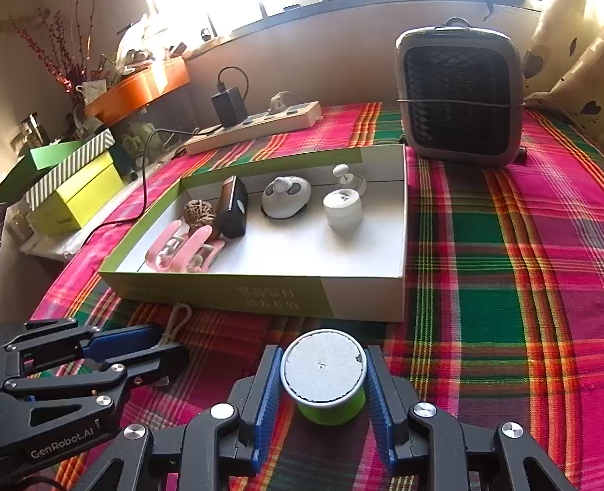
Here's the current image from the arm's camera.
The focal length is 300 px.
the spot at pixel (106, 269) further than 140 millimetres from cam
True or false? True.
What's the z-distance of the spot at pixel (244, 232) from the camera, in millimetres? Roughly 245 millimetres from the viewpoint.
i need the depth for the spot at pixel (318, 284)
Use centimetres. That's 14.0 centimetres.
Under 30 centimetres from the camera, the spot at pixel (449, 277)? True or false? True.
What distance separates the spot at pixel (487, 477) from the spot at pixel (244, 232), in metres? It's about 0.230 metres.
